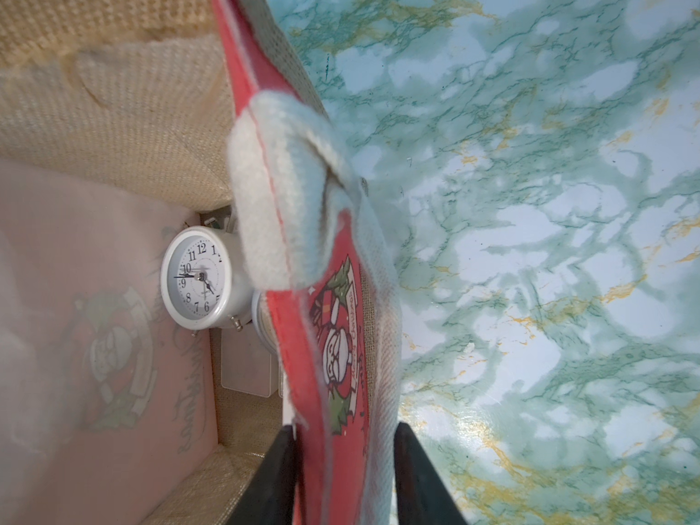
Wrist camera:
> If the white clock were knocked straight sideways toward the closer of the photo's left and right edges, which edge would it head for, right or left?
left
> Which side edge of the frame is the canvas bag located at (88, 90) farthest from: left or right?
right
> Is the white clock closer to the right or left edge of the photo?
left
